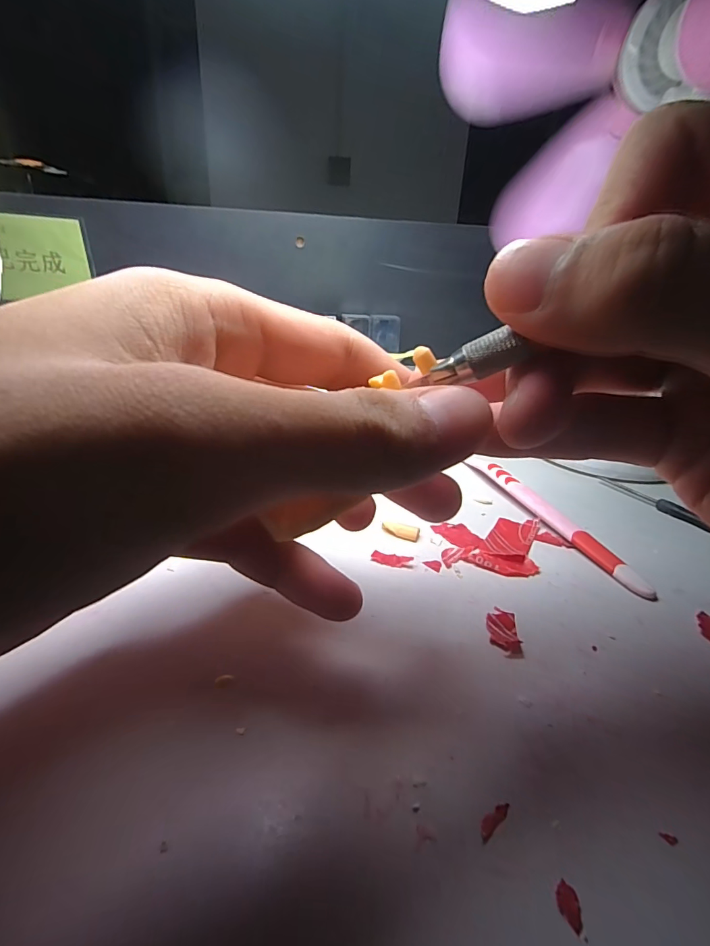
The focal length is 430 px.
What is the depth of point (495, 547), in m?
0.181
